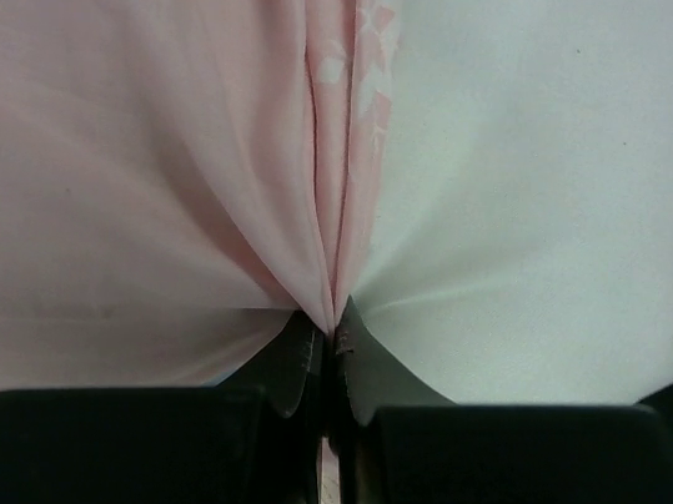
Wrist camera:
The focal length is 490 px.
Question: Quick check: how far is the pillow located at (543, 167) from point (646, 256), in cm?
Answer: 4.6 cm

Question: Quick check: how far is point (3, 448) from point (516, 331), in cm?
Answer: 15.0 cm

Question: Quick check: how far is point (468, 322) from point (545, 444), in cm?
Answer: 12.7 cm

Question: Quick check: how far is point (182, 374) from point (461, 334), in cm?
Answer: 8.9 cm

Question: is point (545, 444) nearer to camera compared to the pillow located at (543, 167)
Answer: yep

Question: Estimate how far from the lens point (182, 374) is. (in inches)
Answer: 6.0 in

